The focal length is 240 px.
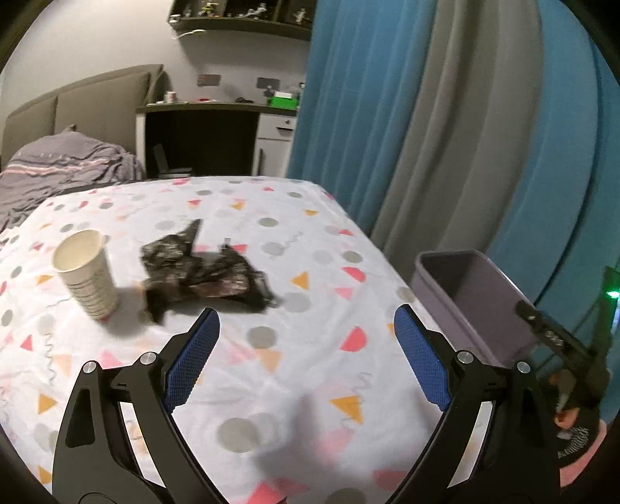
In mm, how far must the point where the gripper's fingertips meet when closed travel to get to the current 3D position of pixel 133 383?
97

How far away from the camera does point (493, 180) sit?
1.095 ft

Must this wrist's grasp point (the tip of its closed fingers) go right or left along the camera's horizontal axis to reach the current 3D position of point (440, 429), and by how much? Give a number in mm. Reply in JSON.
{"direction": "right", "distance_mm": 36}

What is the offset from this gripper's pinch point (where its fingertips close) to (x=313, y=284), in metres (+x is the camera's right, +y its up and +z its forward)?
(0.008, -0.012, 0.164)

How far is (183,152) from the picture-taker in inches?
52.40

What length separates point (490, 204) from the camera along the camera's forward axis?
0.356 m

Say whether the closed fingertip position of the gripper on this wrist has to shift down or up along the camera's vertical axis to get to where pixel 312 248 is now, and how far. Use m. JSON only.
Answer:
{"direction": "up", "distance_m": 0.033}

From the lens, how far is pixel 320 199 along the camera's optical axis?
0.524 m

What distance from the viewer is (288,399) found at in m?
0.167

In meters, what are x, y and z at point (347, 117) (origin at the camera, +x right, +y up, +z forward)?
(0.142, 0.455, 0.730)

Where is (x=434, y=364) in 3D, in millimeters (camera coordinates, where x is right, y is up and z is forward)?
(47, -43, 70)

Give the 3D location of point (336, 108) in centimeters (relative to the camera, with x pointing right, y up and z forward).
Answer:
(11.4, 53.7, 80.0)

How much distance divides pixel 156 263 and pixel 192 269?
0.055 m

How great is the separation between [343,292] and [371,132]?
0.506 metres

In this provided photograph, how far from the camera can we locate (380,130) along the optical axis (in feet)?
1.796

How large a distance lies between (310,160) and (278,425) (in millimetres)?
1061

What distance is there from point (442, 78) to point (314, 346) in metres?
0.522

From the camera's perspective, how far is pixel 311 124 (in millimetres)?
1040

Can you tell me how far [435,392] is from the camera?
0.211 ft

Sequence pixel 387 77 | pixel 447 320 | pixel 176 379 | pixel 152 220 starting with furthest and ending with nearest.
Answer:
pixel 387 77 → pixel 152 220 → pixel 447 320 → pixel 176 379

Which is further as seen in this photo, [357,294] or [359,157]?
[359,157]

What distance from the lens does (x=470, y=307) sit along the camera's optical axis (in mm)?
404

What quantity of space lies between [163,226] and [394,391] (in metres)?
0.390

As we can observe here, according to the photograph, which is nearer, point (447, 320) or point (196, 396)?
point (196, 396)

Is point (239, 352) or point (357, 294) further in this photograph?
point (357, 294)

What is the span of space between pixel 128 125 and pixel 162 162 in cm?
38.5

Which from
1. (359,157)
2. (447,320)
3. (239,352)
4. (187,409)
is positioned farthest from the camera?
(359,157)
